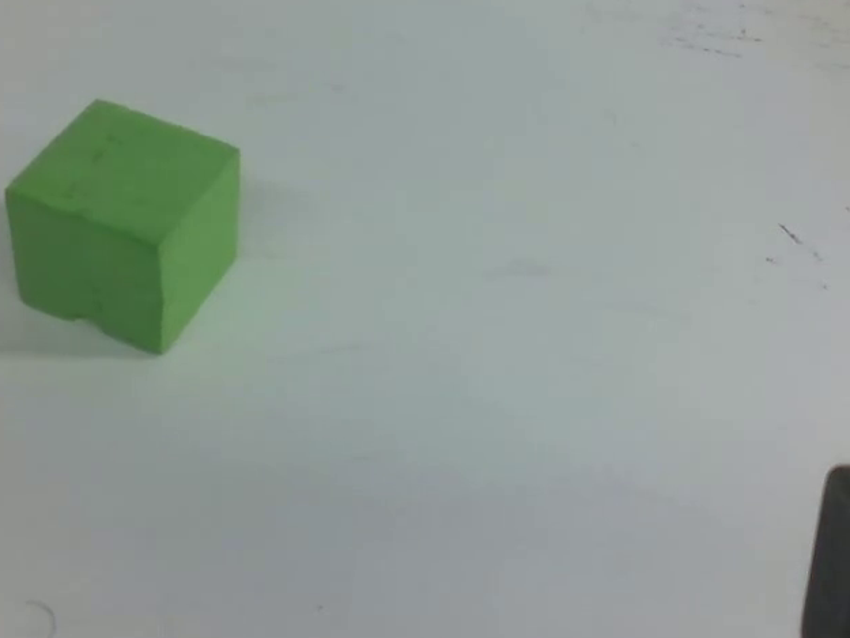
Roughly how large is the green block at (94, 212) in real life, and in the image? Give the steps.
True span: about 5.0 cm
Edges: (12, 182), (230, 263)
Apparent span = sqrt((230 - 12)^2 + (263 - 182)^2) = 233 px
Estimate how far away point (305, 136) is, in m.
0.31
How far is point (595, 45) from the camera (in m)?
0.36
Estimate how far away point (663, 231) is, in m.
0.30
